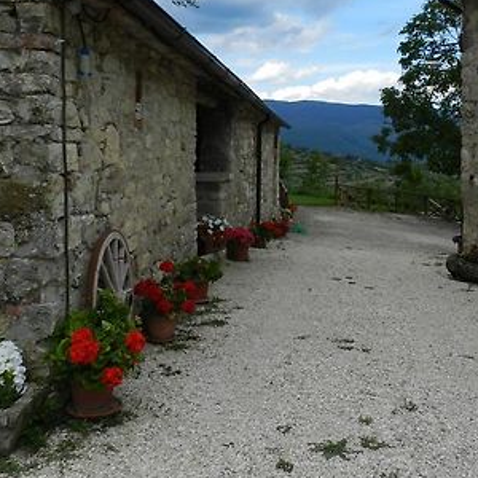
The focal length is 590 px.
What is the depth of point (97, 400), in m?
3.551
